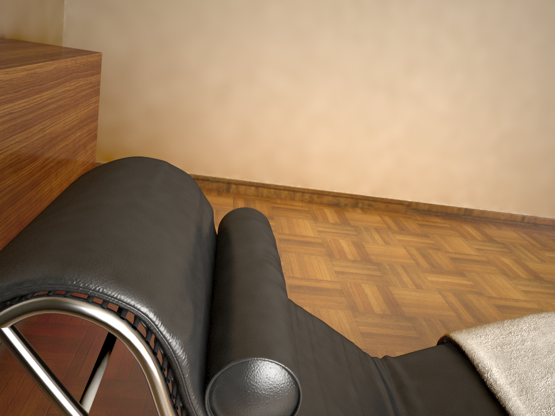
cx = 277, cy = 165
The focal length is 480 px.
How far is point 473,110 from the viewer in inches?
133

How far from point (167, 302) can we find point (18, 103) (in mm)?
1104

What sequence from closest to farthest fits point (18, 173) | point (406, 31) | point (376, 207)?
point (18, 173)
point (406, 31)
point (376, 207)

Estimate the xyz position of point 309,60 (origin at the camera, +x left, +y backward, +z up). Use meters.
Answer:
(-0.21, -3.19, 0.70)

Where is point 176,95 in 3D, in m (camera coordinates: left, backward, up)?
(0.67, -3.17, 0.46)

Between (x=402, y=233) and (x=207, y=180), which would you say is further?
(x=207, y=180)

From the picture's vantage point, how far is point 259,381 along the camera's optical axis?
618mm

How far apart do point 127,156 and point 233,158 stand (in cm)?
72

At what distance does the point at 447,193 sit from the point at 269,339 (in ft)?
10.3

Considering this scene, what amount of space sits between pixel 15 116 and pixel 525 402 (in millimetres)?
1527

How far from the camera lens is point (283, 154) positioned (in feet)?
11.0

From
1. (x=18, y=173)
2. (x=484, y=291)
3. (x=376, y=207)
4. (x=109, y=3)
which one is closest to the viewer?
(x=18, y=173)

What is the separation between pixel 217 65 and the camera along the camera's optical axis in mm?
3143

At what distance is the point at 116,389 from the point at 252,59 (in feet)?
7.25

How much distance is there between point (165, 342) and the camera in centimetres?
59

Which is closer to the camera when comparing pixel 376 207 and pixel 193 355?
pixel 193 355

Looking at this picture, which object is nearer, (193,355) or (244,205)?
(193,355)

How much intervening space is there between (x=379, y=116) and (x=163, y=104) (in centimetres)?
148

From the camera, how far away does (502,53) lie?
10.8ft

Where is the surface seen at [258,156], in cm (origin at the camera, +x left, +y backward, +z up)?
(13, -333, 6)

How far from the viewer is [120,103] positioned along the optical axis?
3152 mm

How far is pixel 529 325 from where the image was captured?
1.26 m

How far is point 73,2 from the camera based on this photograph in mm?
2962
